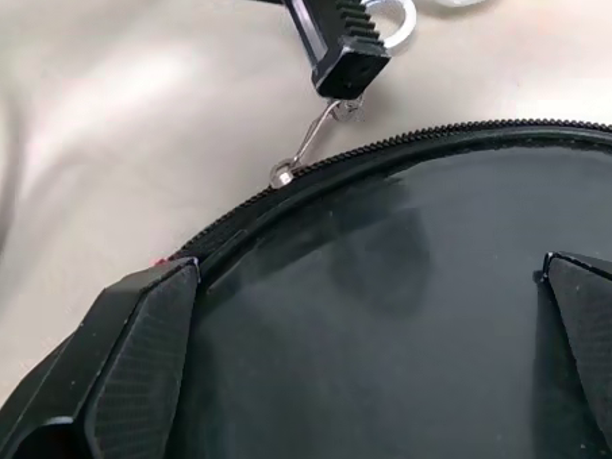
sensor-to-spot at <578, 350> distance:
87 millimetres
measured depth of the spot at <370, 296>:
103 millimetres
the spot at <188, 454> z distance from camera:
90 millimetres
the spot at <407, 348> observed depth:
98 millimetres
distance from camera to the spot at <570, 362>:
93 millimetres
